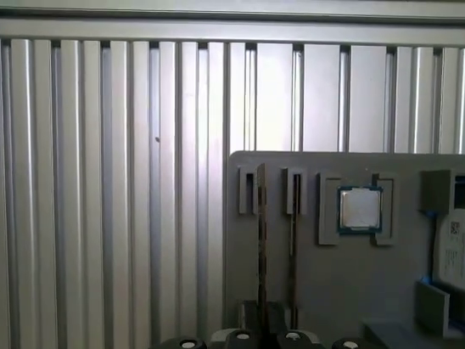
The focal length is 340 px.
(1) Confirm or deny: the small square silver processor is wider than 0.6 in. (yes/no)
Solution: Yes
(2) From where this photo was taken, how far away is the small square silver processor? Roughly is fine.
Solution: 10 in
